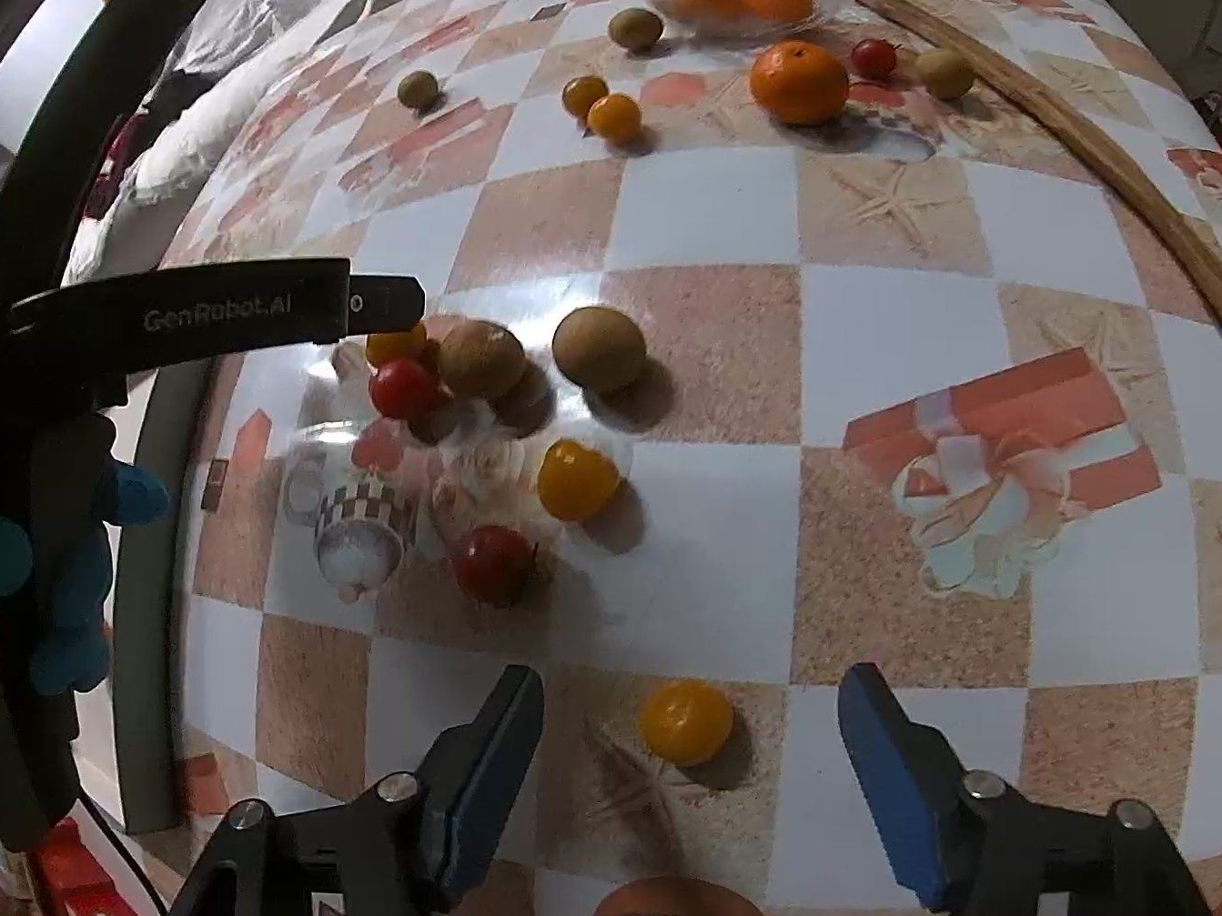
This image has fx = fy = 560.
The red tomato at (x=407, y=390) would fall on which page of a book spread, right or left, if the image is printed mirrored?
right
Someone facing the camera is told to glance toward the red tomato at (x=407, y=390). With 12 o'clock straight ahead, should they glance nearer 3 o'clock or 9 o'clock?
3 o'clock
